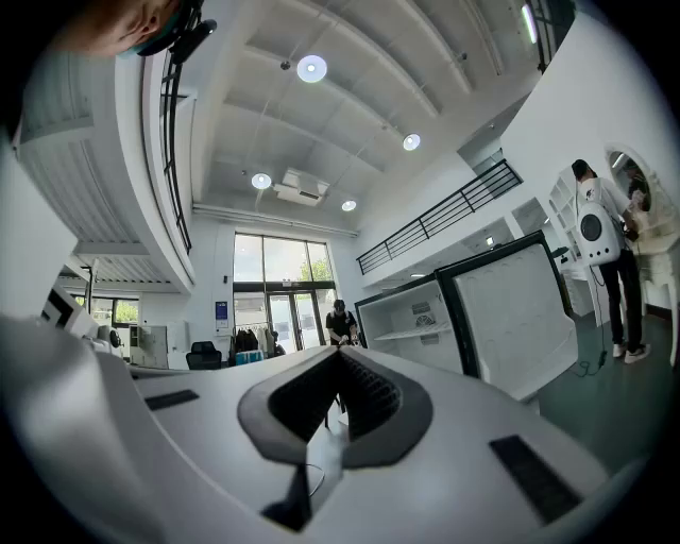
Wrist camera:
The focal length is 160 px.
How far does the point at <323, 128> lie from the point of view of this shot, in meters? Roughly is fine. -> 3.36
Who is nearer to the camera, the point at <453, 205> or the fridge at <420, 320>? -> fridge at <420, 320>
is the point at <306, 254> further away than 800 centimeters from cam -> Nope.
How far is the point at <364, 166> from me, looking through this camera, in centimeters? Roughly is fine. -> 470
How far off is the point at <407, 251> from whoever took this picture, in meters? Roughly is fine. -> 4.88
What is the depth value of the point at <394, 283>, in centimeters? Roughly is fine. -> 590
